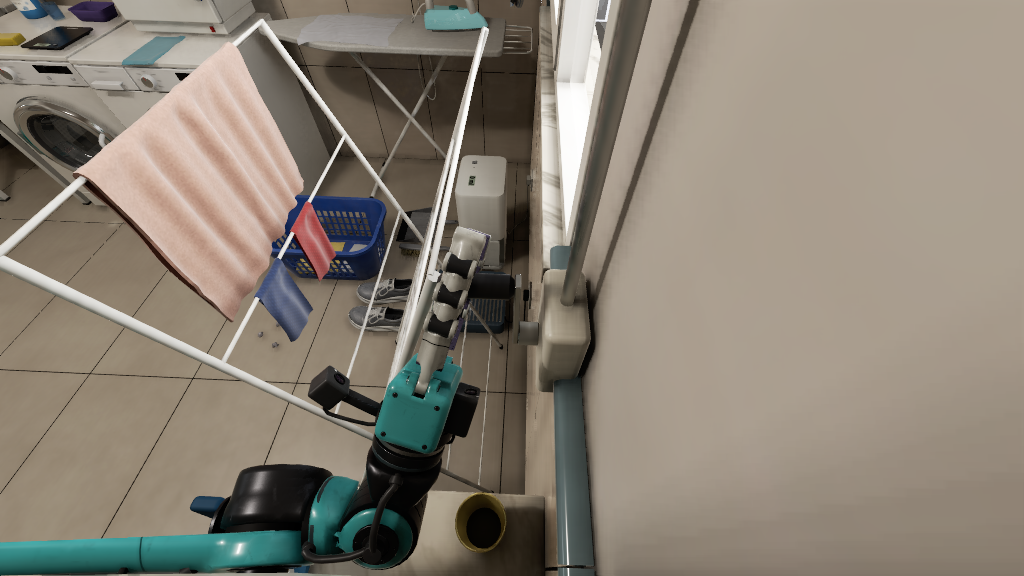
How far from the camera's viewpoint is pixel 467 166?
1751 mm

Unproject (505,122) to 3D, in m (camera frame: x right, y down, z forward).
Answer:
(-0.040, -1.028, 2.366)

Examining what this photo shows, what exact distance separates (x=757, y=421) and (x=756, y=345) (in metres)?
0.021

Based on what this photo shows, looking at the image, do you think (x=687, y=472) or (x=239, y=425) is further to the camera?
(x=239, y=425)

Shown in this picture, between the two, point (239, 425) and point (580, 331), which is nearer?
point (580, 331)

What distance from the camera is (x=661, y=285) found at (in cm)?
18.3

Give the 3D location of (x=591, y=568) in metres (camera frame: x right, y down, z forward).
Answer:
(0.063, 0.223, 0.303)

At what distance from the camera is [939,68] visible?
2.53 inches

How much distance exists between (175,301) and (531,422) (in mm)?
1895

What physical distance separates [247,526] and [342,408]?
1384 millimetres

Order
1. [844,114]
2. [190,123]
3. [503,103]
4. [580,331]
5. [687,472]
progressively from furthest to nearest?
[503,103], [190,123], [580,331], [687,472], [844,114]

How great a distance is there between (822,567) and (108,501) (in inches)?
82.81

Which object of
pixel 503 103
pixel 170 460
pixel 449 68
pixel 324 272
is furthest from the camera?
pixel 503 103

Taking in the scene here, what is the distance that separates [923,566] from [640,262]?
0.163 m

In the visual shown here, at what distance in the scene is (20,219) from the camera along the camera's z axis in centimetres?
219.6

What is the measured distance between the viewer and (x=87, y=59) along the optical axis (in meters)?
1.564

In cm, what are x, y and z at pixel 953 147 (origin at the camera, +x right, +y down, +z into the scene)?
(7.1, -2.3, 6.2)

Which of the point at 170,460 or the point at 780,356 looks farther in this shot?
the point at 170,460

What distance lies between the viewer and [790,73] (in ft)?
0.329

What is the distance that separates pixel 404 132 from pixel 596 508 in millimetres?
2248

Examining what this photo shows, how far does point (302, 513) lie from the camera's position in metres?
0.325

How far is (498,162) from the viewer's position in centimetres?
177.4

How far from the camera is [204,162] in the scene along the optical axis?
0.595m
